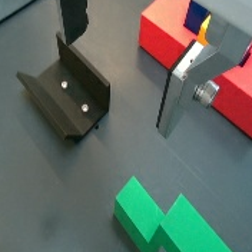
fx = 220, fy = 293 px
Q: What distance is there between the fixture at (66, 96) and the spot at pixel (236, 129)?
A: 0.272 metres.
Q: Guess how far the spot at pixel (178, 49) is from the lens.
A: 0.367 metres.
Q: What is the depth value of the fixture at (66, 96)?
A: 0.357 metres.
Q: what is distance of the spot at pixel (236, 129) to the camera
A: 0.364 metres.
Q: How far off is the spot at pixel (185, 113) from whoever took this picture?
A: 0.369 metres.
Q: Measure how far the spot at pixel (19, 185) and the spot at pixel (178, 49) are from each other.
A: 0.286 metres.
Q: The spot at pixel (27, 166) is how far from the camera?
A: 0.308 metres.
